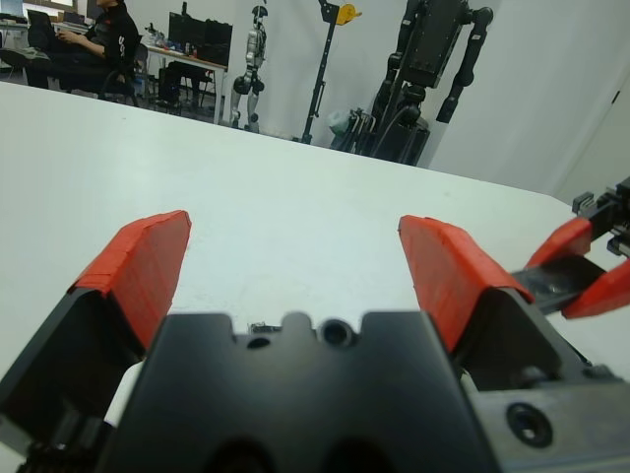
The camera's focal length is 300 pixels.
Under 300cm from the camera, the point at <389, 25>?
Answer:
yep
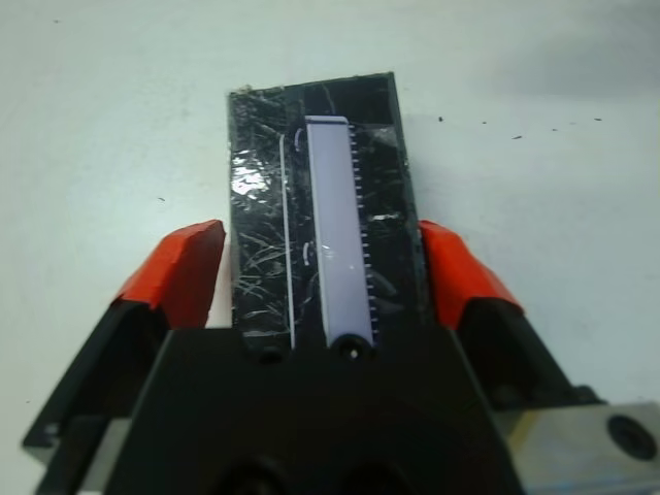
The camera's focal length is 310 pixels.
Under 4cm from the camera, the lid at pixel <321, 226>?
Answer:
nope
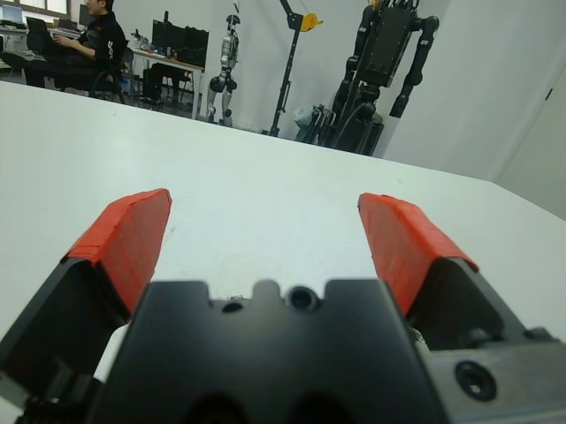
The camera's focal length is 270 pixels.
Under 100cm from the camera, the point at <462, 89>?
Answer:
nope
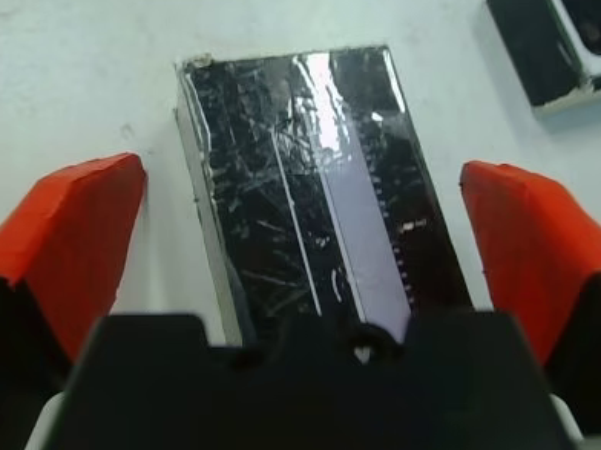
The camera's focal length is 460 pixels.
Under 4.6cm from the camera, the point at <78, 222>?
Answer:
nope
